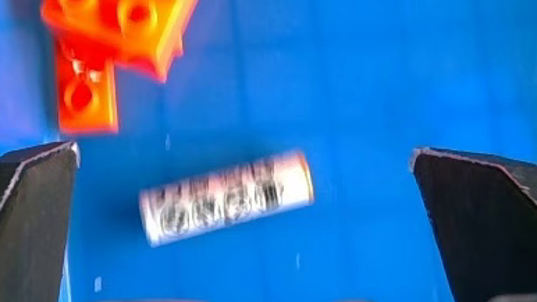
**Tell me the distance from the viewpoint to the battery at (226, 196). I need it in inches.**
5.7in

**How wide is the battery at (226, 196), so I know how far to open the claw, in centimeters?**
1.5cm

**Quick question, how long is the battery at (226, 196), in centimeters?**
4.6cm

